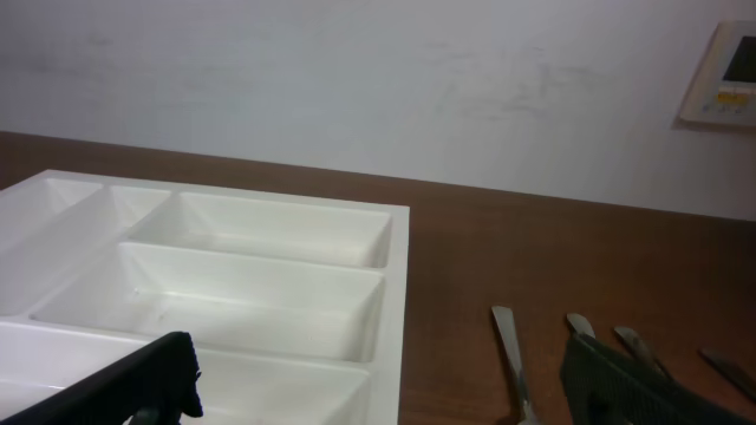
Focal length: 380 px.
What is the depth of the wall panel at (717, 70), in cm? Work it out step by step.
Real span ≈ 12.5 cm
Opposite edges: (717, 27), (717, 124)
Apparent span = 124 - 27 = 97 px
Distance = focal length · real span / apparent span = 380 · 12.5 / 97 = 49.0 cm
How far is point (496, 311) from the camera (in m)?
0.362
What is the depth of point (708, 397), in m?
0.295
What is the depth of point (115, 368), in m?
0.071
